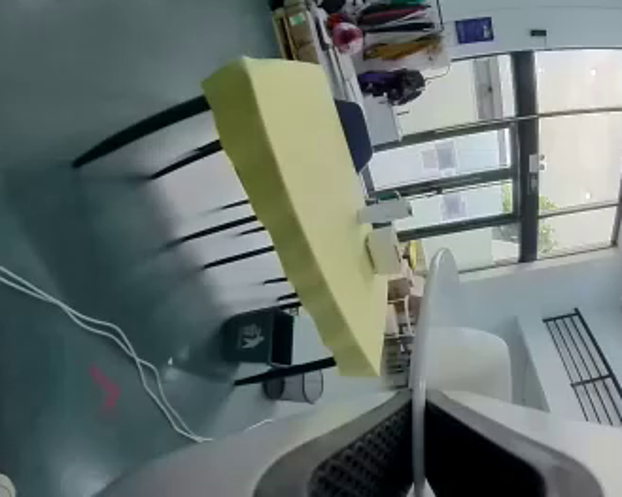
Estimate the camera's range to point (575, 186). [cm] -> 318.9 cm.
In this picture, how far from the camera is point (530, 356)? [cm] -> 382.8 cm.
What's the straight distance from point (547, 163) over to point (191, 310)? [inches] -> 185.4 in.
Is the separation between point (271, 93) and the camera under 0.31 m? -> No.
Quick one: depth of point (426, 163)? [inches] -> 154.4 in.
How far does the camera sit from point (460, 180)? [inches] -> 152.0 in.
